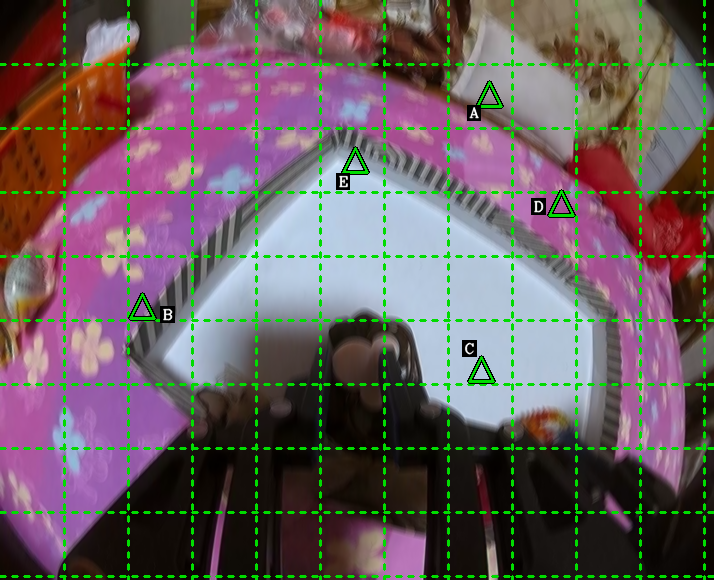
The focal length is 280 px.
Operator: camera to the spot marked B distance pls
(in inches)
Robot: 5.5
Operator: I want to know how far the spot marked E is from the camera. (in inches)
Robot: 8.9
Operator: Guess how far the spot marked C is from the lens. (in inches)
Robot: 6.6
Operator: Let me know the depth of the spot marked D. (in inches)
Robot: 11.7
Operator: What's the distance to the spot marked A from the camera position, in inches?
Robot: 20.0
